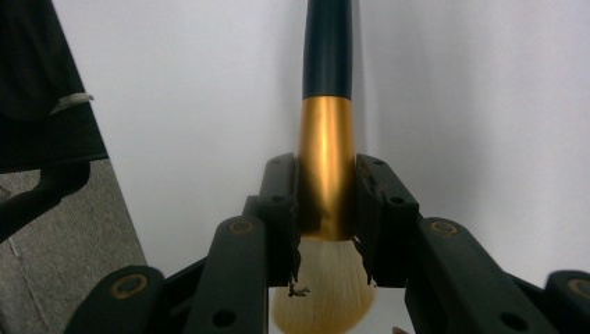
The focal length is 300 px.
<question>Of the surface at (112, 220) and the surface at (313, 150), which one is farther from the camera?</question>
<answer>The surface at (112, 220)</answer>
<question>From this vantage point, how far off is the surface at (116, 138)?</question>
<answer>~14.1 cm</answer>
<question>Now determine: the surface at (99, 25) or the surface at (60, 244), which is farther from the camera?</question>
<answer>The surface at (60, 244)</answer>
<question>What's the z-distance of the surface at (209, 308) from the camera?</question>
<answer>~4.9 cm</answer>
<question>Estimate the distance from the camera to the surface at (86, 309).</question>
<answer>~5.2 cm</answer>
